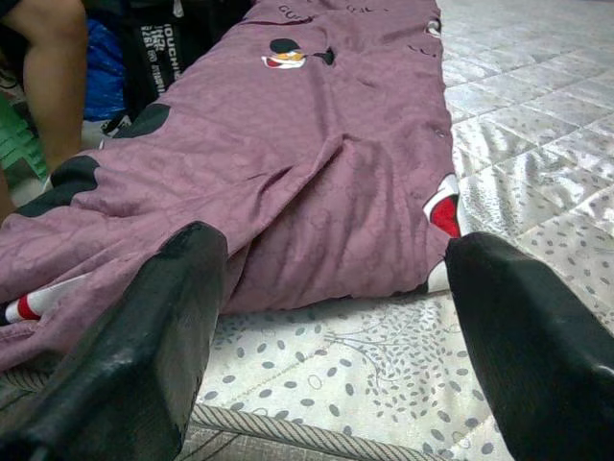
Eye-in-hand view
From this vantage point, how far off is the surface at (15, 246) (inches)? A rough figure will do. 10 in
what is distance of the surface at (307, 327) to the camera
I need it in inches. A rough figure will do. 11 in
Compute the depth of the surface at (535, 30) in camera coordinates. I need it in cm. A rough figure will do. 91 cm
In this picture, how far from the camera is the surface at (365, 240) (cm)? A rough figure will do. 28 cm
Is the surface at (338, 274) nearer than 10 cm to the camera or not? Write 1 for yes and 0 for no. 0
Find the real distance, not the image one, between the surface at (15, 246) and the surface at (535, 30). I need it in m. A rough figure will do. 1.08 m
